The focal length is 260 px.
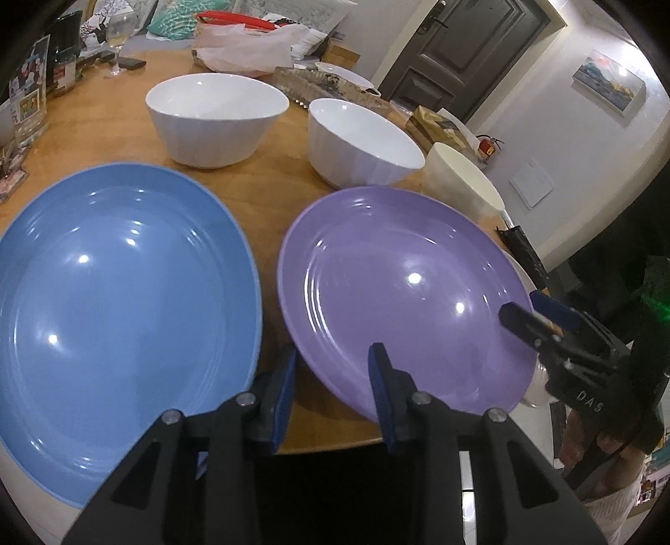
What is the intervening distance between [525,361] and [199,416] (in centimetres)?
18.8

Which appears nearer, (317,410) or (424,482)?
(424,482)

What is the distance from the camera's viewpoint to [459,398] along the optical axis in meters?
0.134

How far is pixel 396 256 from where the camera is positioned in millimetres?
200

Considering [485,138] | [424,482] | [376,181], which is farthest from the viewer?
[485,138]

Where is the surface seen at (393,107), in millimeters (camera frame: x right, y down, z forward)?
(151, -445, 524)

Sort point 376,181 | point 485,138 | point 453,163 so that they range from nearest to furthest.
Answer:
point 376,181
point 453,163
point 485,138

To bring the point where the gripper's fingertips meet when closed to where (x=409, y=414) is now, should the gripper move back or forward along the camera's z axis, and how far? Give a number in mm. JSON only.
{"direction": "back", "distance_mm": 60}

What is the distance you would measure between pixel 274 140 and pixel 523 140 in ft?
6.970

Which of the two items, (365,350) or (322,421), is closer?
(322,421)

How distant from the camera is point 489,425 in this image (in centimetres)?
5.8

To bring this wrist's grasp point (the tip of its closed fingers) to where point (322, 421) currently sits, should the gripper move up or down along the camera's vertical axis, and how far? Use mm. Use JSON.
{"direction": "down", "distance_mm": 41}

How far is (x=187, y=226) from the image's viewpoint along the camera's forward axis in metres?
0.139

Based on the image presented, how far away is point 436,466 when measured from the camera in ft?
0.150

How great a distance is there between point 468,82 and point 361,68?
97.1 centimetres

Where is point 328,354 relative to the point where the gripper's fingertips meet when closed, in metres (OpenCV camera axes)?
(-0.002, 0.005, 0.008)

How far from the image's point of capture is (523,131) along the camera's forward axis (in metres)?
1.332

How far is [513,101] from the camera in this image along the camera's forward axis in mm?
1313

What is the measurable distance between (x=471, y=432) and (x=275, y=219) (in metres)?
0.178

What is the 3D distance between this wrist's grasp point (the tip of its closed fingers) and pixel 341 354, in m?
0.014

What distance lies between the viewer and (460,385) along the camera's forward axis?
142 millimetres

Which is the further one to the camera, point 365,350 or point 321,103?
point 321,103

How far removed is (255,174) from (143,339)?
0.528 ft

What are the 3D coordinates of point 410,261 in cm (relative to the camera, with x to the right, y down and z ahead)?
(6.2, -1.7, 20.1)

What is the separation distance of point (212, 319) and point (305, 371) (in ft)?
0.190

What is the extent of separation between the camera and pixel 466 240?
0.208m

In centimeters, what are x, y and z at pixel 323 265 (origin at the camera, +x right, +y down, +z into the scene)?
(-0.7, -1.2, 17.3)
